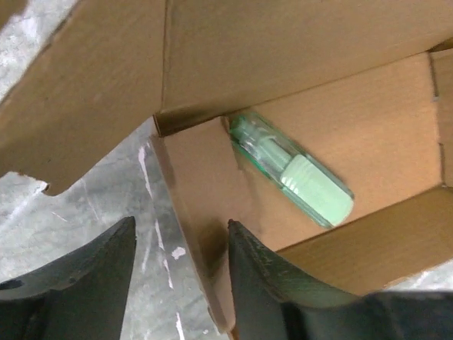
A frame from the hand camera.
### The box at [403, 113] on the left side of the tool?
No

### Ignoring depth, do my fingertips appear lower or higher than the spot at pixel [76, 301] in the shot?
Higher

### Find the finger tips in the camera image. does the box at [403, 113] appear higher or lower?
Higher

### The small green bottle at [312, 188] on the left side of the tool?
No

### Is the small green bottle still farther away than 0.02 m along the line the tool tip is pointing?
Yes

